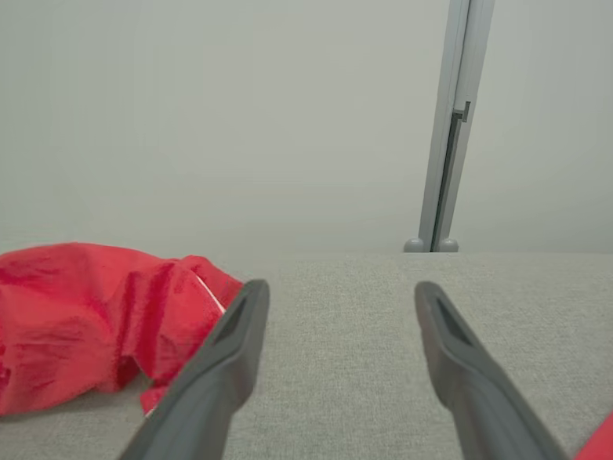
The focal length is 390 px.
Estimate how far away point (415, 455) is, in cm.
22.7
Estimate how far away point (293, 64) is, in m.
0.620
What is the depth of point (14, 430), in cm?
24.1
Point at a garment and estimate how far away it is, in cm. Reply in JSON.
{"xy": [73, 315], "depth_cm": 23.5}
